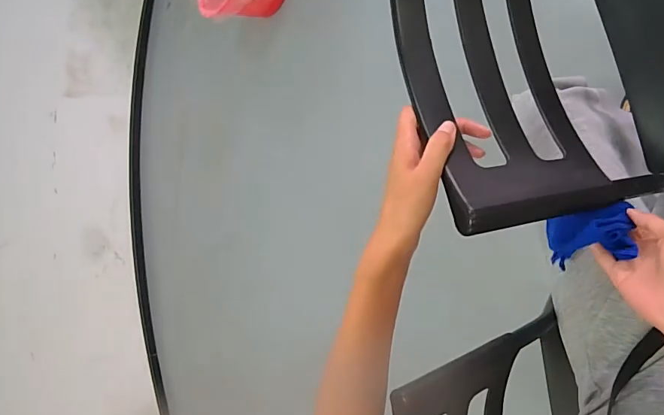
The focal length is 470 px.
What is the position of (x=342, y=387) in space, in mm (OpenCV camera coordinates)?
(3, 157, 391)

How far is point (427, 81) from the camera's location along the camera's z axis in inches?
16.07

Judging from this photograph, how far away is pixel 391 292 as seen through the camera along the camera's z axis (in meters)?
0.39

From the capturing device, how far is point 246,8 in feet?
5.31

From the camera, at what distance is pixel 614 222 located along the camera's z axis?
0.36m

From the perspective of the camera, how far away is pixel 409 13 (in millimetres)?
416

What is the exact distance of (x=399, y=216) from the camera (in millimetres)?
372

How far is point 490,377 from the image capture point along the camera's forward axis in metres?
0.46

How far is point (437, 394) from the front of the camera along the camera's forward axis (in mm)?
415

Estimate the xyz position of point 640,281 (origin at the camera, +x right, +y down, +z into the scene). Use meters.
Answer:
(0.266, 0.063, 0.336)

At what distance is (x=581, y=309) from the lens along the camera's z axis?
1.485ft

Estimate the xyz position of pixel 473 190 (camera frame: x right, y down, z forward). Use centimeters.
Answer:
(11.2, -1.5, 35.7)
